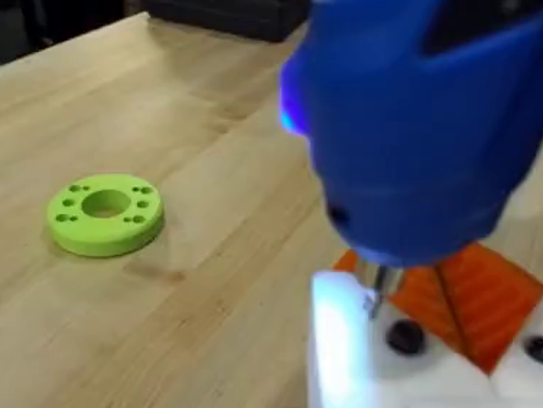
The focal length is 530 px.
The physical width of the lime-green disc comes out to 8.7 cm.
